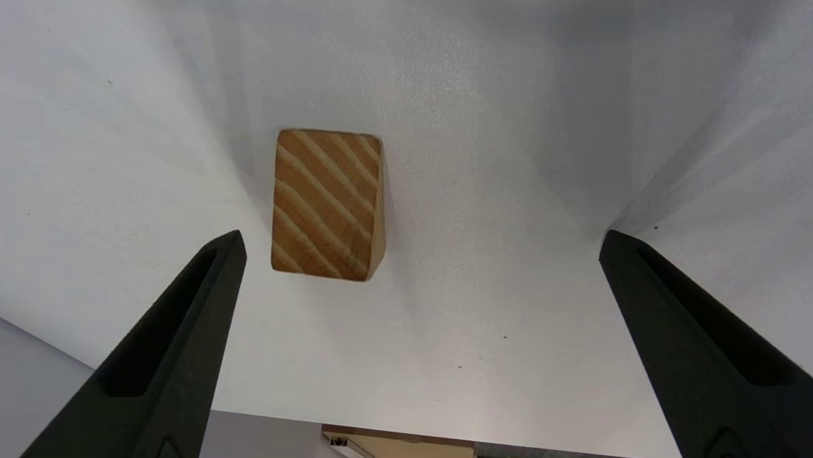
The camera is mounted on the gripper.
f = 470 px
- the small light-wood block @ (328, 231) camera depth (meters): 0.116
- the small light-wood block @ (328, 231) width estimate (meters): 0.027
